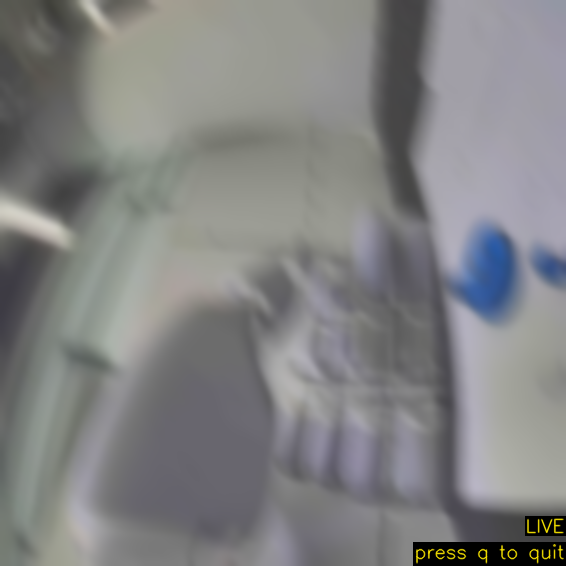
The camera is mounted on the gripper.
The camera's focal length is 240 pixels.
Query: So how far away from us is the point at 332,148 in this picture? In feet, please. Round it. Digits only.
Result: 5
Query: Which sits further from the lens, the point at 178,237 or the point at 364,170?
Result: point at 364,170
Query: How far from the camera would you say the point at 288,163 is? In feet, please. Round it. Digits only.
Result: 5
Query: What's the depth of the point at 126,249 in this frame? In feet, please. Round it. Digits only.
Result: 5
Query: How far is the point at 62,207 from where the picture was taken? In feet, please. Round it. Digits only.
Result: 4
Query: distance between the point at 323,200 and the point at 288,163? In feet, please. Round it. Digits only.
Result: 1
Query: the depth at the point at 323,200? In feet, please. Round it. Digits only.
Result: 4
